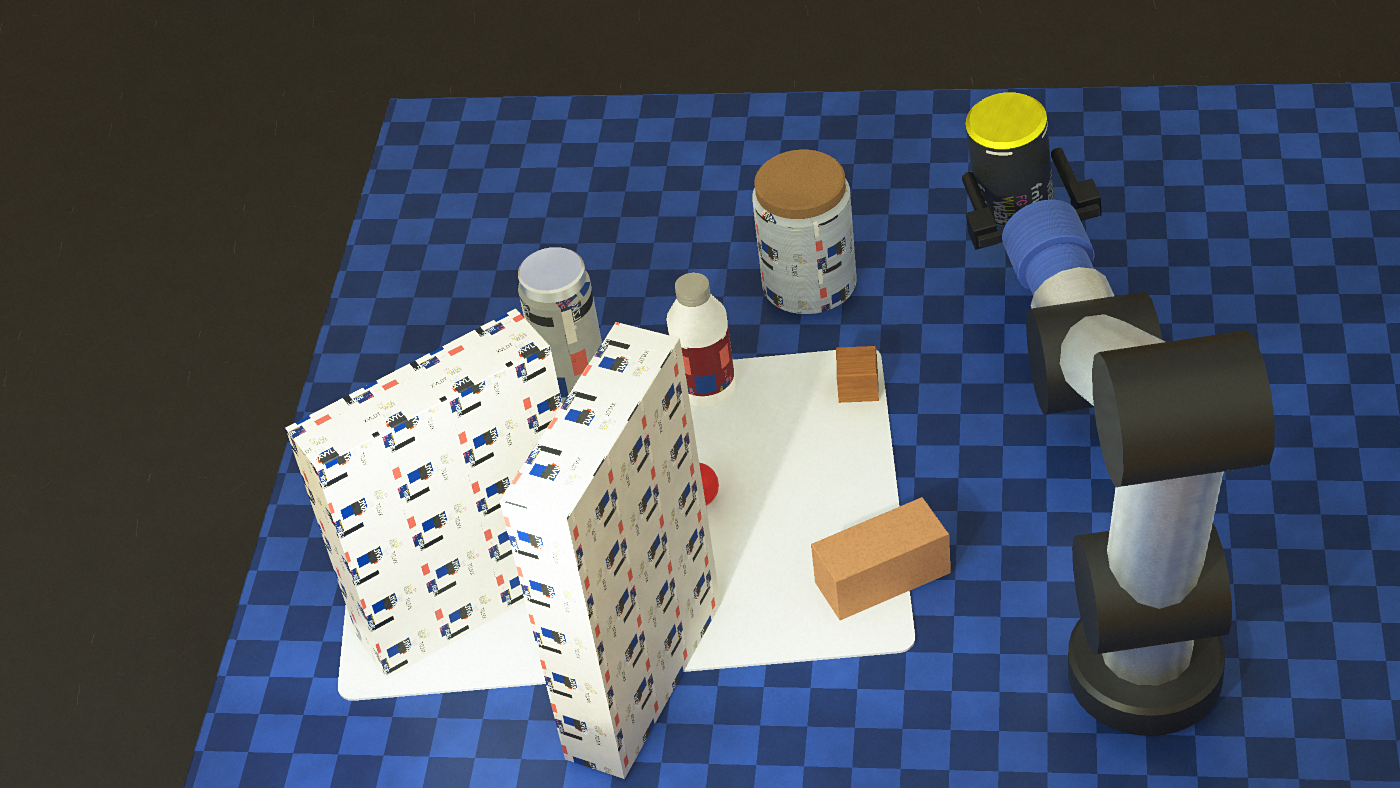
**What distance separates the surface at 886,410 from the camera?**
205 cm.

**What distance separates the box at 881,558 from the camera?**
187 cm.

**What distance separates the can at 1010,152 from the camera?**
208 cm.

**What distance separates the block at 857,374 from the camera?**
204 cm.

